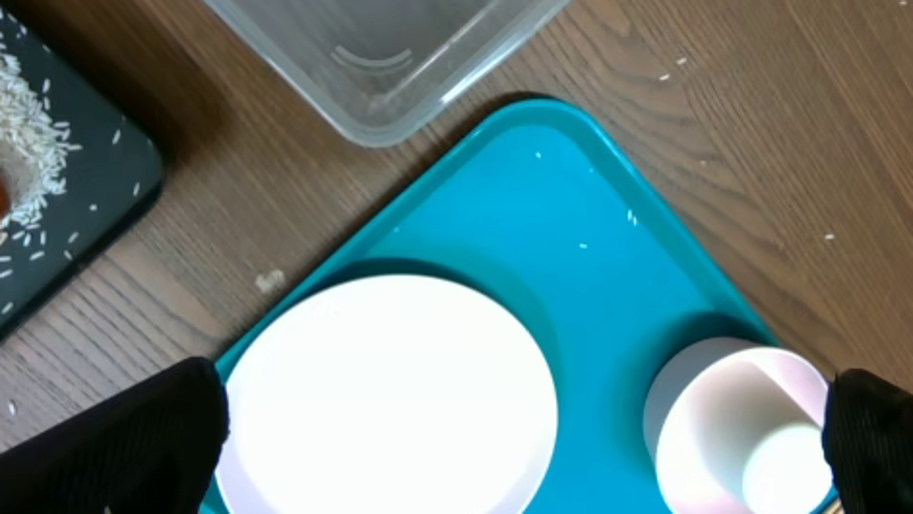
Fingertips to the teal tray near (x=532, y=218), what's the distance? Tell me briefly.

Distance from the fingertips to the teal tray near (x=532, y=218): 27.3cm.

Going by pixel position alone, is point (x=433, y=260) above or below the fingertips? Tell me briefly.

Point (x=433, y=260) appears above the fingertips in the image.

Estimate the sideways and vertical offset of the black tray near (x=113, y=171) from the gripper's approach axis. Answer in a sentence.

To center the black tray near (x=113, y=171) on the tool axis, the gripper moves 20.5cm to the left and 6.4cm down.

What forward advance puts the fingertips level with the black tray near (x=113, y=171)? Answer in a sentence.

Depth-wise, along the approach, the black tray near (x=113, y=171) lies in front of the fingers by 20.7cm.

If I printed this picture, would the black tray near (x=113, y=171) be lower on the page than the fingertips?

No.

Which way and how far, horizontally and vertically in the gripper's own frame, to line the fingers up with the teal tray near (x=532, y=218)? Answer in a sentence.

To center the teal tray near (x=532, y=218) on the tool axis, the gripper moves 0.3cm to the right and 11.4cm down.

